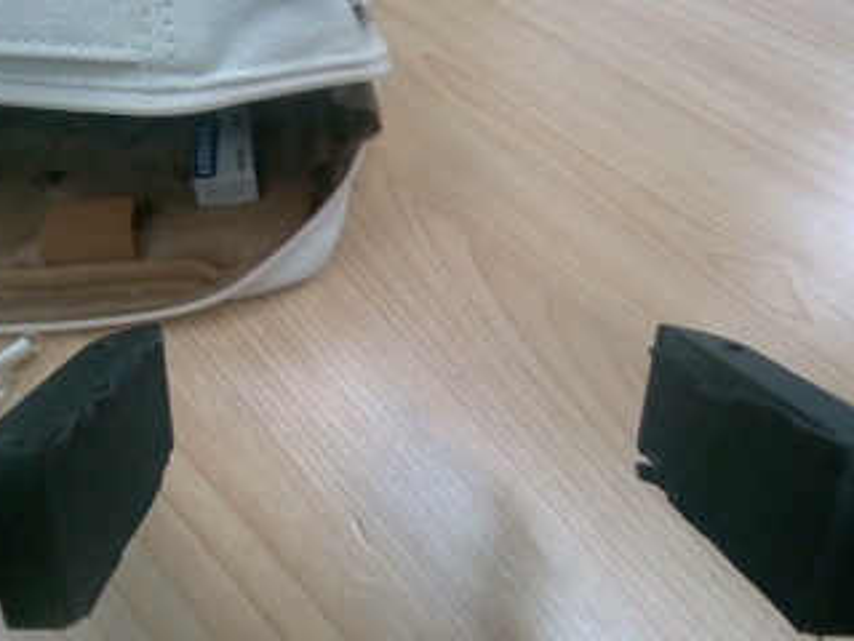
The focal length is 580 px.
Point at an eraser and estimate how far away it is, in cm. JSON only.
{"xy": [225, 158], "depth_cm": 17.0}
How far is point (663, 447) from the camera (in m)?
0.09
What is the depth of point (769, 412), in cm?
7.0
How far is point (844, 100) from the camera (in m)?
0.21
